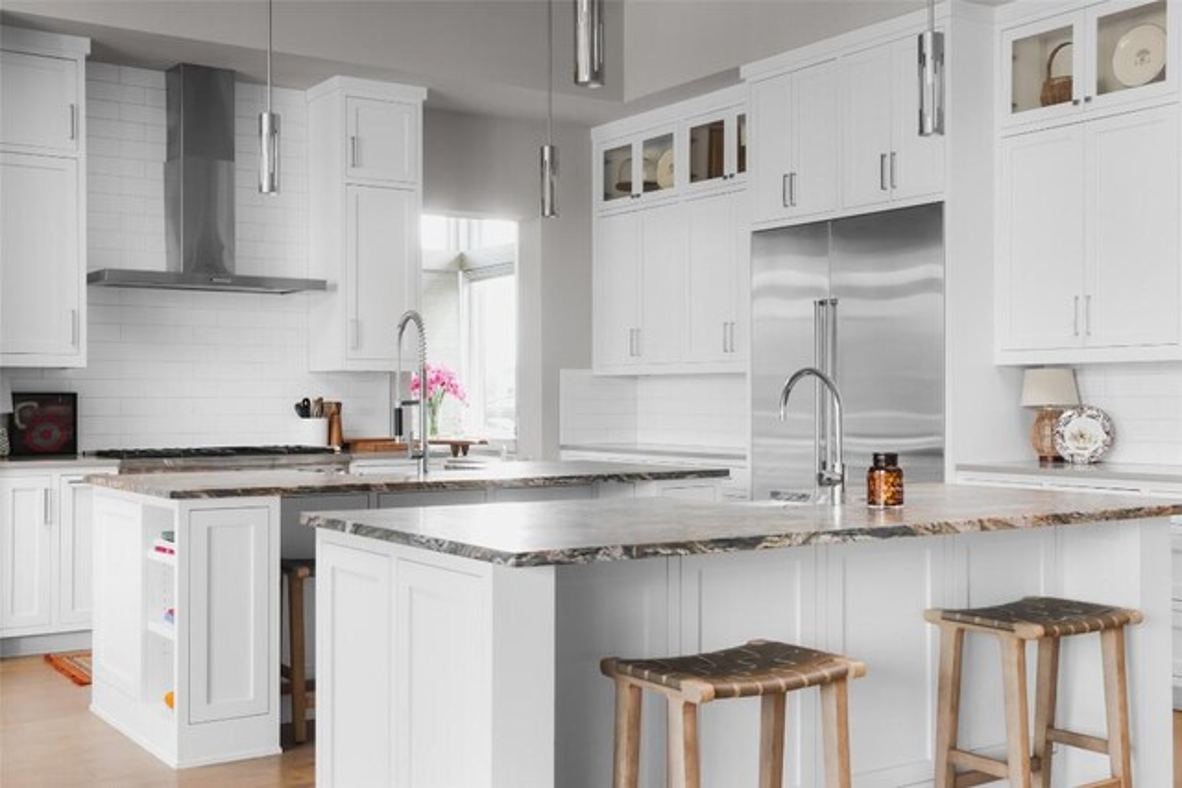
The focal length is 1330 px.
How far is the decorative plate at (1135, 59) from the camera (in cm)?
537.9
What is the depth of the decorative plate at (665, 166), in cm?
807.8
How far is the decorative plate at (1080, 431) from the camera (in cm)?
578.1
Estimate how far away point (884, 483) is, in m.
3.584
